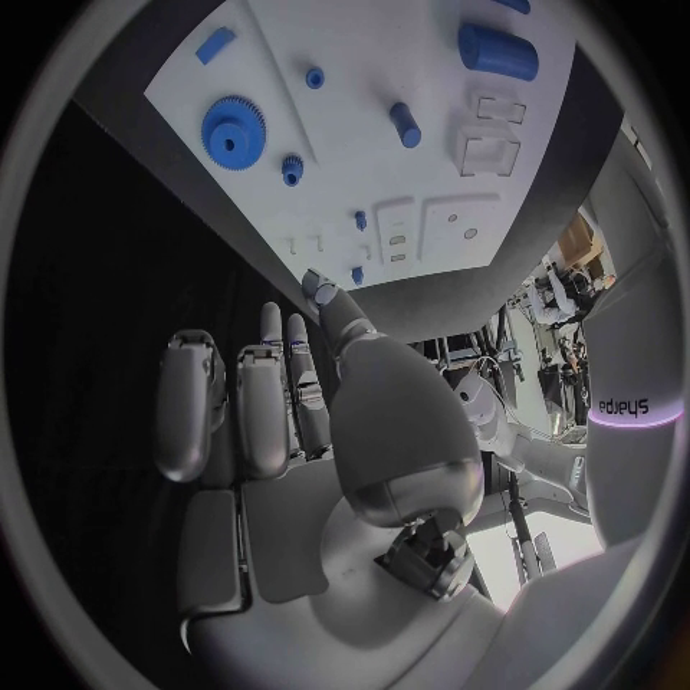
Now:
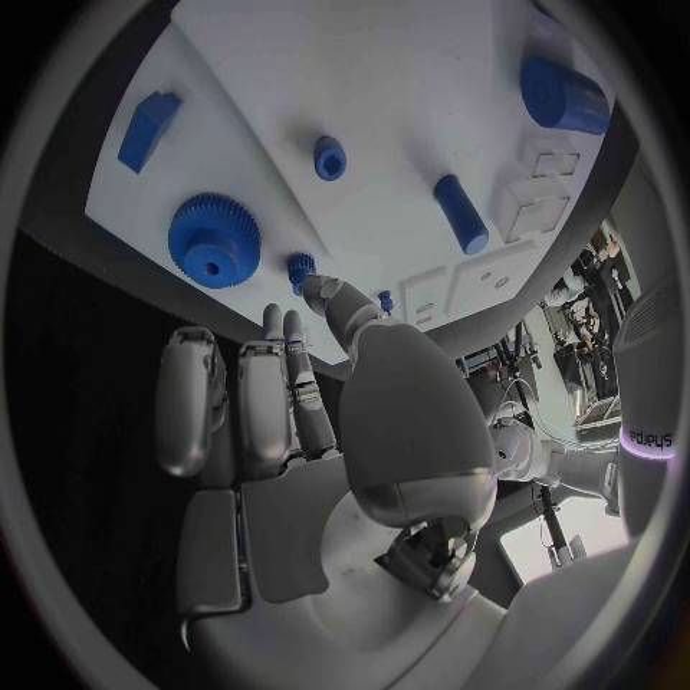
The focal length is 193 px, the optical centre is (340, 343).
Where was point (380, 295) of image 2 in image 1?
[356, 213]
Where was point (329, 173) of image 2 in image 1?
[314, 84]
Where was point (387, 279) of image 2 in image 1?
[362, 199]
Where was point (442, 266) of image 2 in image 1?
[409, 196]
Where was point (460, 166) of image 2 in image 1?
[408, 97]
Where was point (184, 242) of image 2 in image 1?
[214, 123]
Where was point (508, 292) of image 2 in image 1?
[480, 252]
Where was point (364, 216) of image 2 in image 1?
[339, 126]
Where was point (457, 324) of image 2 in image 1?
[434, 282]
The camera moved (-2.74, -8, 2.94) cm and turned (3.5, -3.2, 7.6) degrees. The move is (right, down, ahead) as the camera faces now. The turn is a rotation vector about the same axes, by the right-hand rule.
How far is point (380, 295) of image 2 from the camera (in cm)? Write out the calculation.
In image 1: (356, 213)
Lens distortion: too large to triangulate
Estimated depth ≈ 20.2 cm
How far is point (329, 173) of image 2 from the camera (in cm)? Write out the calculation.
In image 1: (314, 84)
Lens distortion: too large to triangulate
Estimated depth ≈ 6.8 cm
